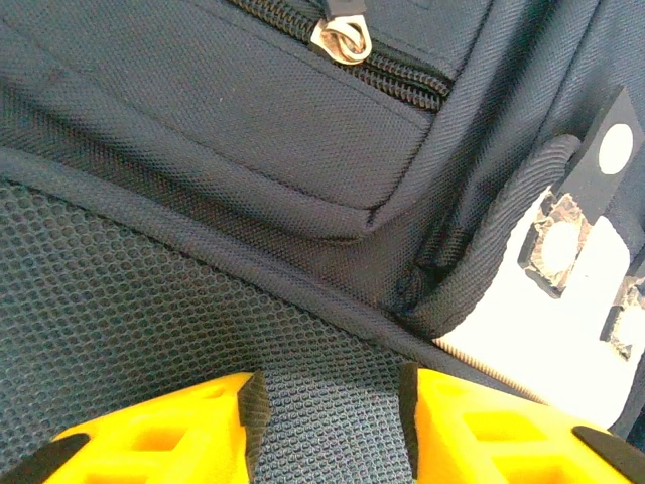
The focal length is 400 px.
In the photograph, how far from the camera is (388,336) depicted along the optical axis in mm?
99

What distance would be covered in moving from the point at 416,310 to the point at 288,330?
35 millimetres

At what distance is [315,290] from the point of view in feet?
0.31

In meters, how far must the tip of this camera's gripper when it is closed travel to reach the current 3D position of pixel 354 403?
0.01

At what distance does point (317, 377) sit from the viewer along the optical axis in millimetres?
98

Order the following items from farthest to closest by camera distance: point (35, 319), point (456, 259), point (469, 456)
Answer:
point (456, 259)
point (35, 319)
point (469, 456)

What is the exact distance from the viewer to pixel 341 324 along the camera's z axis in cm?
9.5

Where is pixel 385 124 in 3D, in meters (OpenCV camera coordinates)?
(0.016, -0.030, 0.102)

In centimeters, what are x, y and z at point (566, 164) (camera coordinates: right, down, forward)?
(6.8, -2.1, 11.0)

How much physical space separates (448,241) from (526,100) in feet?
0.15

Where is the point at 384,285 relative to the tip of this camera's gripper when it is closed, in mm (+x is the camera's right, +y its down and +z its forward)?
(16, -22, 18)

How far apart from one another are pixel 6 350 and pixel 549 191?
0.436 feet

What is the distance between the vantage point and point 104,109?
8.4cm

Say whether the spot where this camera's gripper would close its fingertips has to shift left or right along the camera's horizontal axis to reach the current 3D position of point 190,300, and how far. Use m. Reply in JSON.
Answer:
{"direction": "left", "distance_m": 0.030}

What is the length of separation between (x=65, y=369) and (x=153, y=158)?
0.157ft

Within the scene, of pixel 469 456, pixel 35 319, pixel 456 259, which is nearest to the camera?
pixel 469 456

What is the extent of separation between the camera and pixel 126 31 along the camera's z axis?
0.278 feet

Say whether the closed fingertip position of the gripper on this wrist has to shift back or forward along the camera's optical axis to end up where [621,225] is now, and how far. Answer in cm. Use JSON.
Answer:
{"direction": "forward", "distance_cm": 4.0}

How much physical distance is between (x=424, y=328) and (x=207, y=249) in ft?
0.19

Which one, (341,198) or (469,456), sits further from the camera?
(341,198)

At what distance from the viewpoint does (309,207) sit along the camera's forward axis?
0.319ft

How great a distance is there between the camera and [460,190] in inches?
4.43

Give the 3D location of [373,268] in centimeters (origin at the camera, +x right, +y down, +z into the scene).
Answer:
(1.4, 0.8, 11.0)

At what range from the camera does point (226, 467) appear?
67 millimetres

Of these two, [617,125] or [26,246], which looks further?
[617,125]

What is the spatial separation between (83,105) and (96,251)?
1.24 inches

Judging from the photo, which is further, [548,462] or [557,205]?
[557,205]
